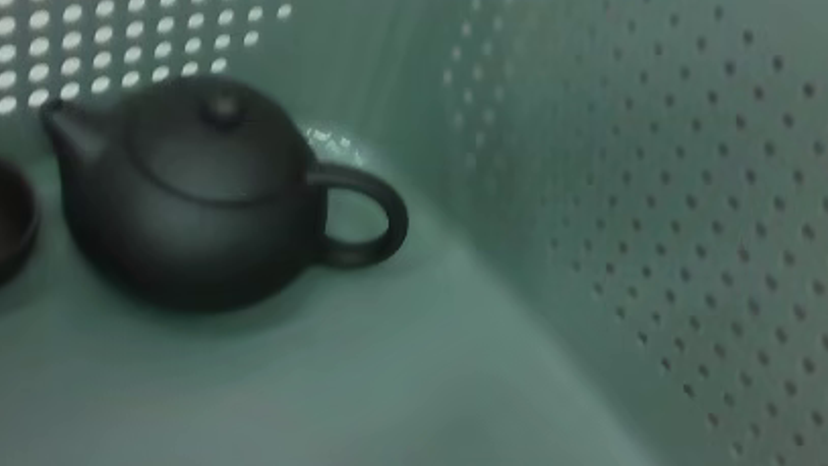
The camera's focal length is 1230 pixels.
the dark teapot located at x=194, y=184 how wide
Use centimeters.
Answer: roughly 8.5 cm
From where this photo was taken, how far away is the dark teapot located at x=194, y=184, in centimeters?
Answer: roughly 34.6 cm
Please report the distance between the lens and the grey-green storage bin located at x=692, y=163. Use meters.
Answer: roughly 0.327 m
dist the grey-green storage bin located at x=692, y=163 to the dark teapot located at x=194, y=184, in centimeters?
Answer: roughly 13.6 cm
